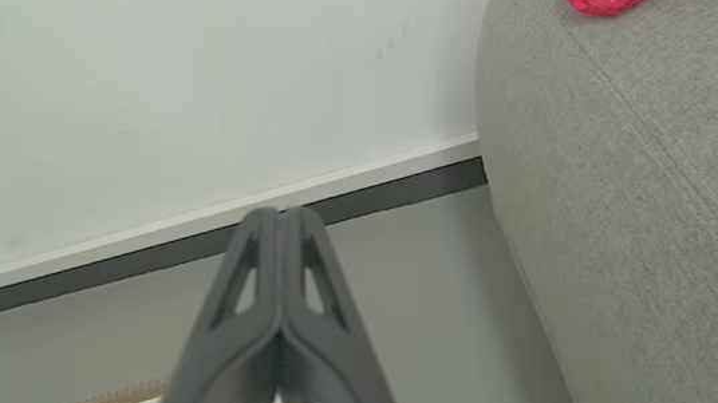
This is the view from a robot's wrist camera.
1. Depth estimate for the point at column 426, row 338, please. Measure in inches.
Depth: 25.3in.
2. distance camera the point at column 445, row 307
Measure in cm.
Roughly 66.5cm.
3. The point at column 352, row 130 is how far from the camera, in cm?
That's 70.9cm.
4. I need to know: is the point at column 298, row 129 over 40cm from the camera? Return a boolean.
True
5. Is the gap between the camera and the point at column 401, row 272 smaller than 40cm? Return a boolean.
False
